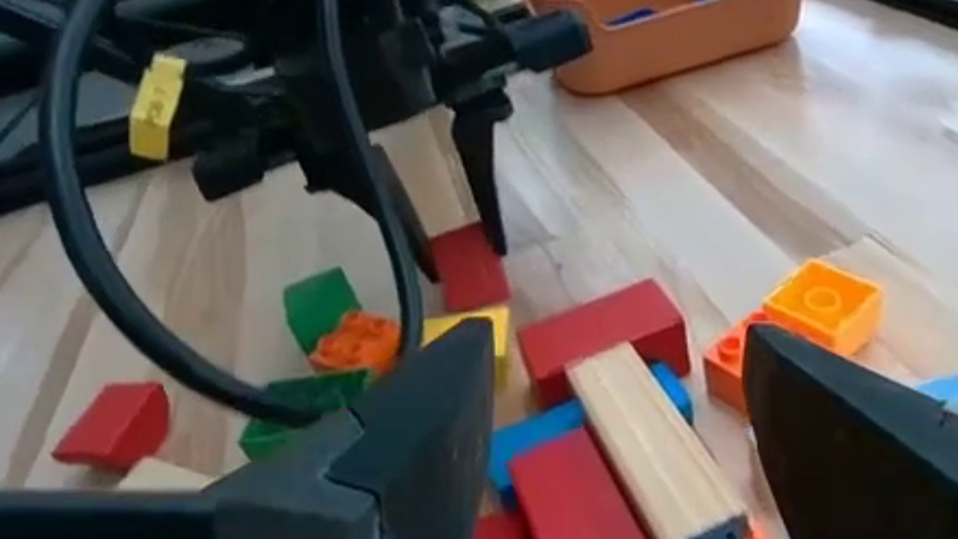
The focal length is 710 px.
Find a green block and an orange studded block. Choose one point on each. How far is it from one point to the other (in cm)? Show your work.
Green block: pixel (321, 297), depth ≈ 32.9 cm
Orange studded block: pixel (825, 302), depth ≈ 27.1 cm
Difference across the image ≈ 21.3 cm
Depth difference = 32.9 − 27.1 = 5.8 cm
Distance = √(difference across the image² + depth difference²) = √(21.3² + 5.8²) = 22.1 cm
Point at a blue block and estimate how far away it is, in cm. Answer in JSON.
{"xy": [535, 430], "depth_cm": 25.4}
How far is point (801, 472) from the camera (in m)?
0.091
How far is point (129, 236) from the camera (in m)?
0.481
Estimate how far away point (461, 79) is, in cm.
30.5
